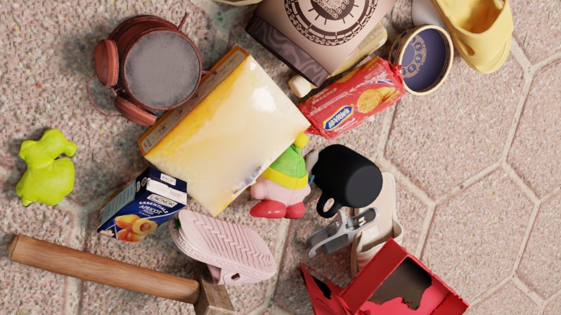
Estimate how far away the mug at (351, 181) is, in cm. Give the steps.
Edge pixels: (331, 144), (331, 217)
True size ~ 12.0 cm
Size in pixels = 217 - 144 = 73 px
Focal length ~ 570 px
Distance = focal length * true size / size in pixels = 570 * 12.0 / 73 = 93.7 cm
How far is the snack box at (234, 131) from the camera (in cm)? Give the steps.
Edge pixels: (156, 168), (261, 66)
True size ~ 20.4 cm
Size in pixels = sqrt((261 - 156)**2 + (168 - 66)**2) = 146 px
Distance = focal length * true size / size in pixels = 570 * 20.4 / 146 = 79.6 cm
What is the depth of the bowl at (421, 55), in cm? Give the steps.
Edge pixels: (421, 25), (421, 95)
True size ~ 11.6 cm
Size in pixels = 95 - 25 = 70 px
Distance = focal length * true size / size in pixels = 570 * 11.6 / 70 = 94.5 cm
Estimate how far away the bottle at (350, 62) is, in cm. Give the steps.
Edge pixels: (292, 90), (387, 32)
True size ~ 16.9 cm
Size in pixels = sqrt((387 - 292)**2 + (90 - 32)**2) = 111 px
Distance = focal length * true size / size in pixels = 570 * 16.9 / 111 = 86.8 cm
